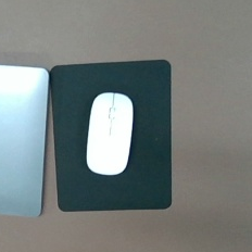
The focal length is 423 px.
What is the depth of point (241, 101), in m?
0.571
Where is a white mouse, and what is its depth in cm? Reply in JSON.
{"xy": [109, 132], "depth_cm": 57.3}
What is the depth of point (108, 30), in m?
0.563
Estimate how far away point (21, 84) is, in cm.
57.4
